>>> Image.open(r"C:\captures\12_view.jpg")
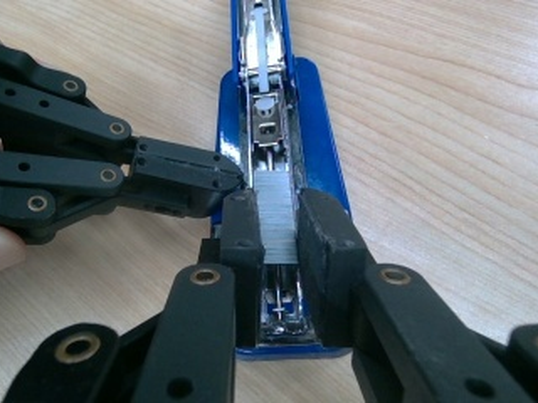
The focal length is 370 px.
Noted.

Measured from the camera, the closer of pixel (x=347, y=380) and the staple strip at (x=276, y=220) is the staple strip at (x=276, y=220).
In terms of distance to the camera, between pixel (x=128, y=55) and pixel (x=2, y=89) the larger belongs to pixel (x=128, y=55).
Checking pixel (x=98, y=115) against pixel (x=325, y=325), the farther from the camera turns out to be pixel (x=98, y=115).
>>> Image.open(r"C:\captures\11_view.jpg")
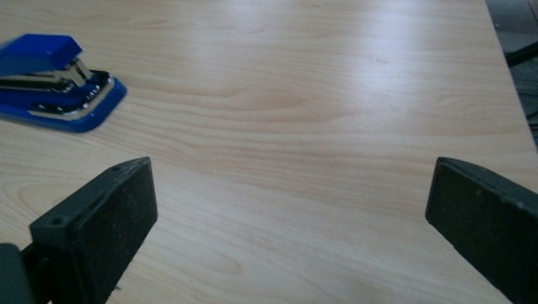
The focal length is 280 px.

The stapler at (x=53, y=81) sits 20 centimeters from the camera.
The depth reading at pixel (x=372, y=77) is 22 centimeters.
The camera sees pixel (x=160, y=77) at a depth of 24 centimeters.
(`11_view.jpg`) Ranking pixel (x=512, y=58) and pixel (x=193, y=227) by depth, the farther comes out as pixel (x=512, y=58).
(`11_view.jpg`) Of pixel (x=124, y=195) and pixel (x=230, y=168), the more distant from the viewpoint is pixel (x=230, y=168).
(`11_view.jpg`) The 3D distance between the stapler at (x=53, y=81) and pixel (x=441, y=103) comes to 28 centimeters.
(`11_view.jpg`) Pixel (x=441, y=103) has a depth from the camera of 20 centimeters.
